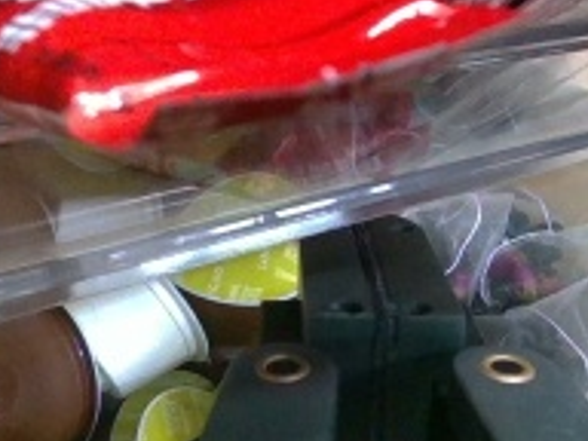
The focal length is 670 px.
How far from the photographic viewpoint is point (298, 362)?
0.077 metres

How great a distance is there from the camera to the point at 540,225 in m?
0.259

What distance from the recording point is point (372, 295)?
0.298ft

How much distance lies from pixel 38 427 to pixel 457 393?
12.6cm

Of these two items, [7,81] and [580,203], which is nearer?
[7,81]

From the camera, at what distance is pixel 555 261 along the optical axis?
0.248 metres

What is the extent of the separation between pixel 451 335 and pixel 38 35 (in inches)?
2.49

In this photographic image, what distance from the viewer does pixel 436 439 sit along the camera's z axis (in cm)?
8.2

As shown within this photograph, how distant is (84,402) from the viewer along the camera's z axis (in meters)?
0.171

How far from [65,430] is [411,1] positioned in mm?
158

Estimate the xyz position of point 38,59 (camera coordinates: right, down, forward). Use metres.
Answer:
(-0.013, -0.008, 0.036)

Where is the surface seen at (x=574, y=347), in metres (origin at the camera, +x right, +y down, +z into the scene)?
(0.090, 0.041, 0.208)

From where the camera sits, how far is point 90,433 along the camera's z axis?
0.580ft

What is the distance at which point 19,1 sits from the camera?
44mm

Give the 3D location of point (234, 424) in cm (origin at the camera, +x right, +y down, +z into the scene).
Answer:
(-0.6, 2.1, 6.6)

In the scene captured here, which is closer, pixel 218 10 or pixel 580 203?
pixel 218 10

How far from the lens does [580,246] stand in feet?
0.820

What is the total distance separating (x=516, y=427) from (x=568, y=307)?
0.163 meters

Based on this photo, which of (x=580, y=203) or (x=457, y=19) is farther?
(x=580, y=203)
